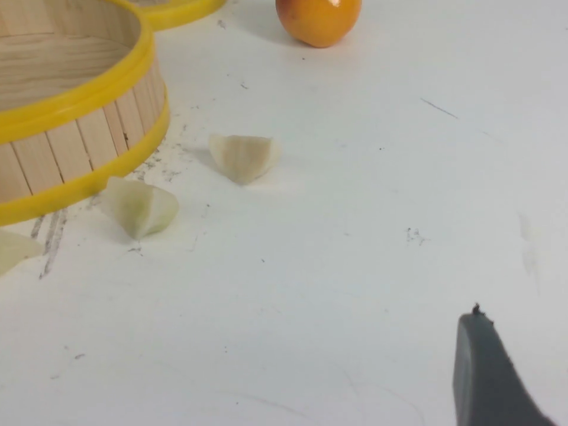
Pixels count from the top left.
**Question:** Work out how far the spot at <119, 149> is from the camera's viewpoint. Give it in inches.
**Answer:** around 14.2 in

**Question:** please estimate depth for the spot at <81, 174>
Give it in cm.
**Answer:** around 34.5 cm

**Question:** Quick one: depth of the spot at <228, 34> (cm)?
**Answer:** around 54.8 cm

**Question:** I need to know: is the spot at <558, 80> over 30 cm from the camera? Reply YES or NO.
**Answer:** YES

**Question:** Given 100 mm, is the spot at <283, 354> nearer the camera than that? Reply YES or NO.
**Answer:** NO

